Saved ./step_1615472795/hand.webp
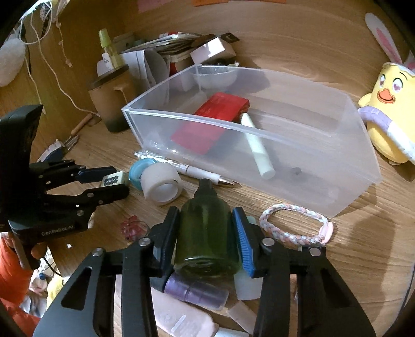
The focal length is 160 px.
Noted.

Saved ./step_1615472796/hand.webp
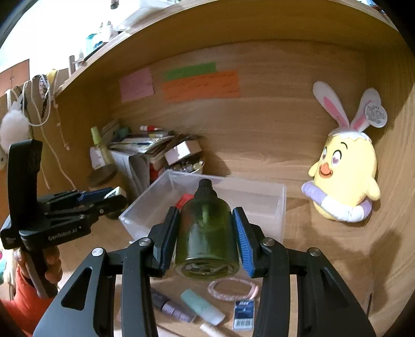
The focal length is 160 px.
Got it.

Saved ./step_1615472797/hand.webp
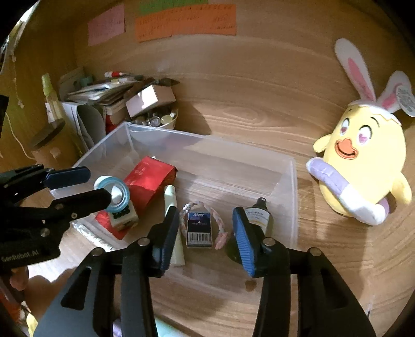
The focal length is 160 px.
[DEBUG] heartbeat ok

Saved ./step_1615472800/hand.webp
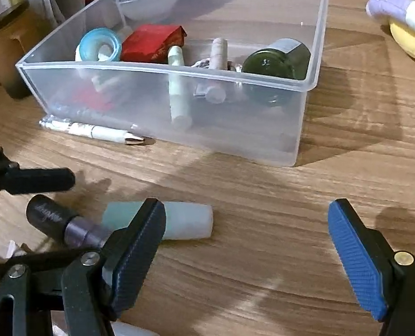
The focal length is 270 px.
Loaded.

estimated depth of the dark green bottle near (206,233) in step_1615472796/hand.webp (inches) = 3.5
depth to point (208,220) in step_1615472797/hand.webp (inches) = 7.2
